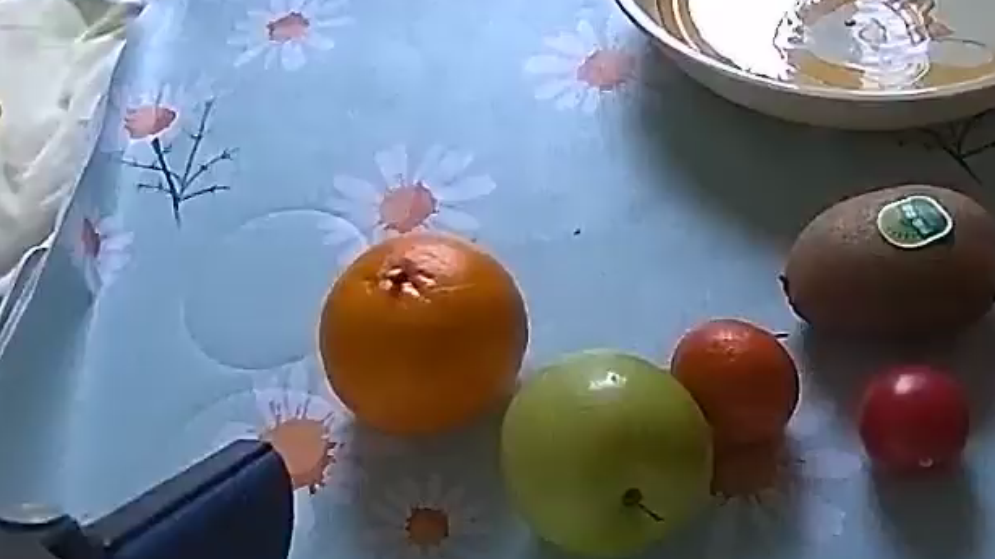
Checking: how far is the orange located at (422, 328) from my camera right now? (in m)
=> Estimated at 0.327 m.
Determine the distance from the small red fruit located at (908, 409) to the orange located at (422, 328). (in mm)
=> Best guess: 135 mm.
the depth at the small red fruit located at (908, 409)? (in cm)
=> Its depth is about 32.0 cm.
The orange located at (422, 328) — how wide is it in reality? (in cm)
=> Best guess: 5.9 cm.
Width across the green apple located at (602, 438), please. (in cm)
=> Around 5.4 cm, I'd say.
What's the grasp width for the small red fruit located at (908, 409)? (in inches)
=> 1.2 in or so.
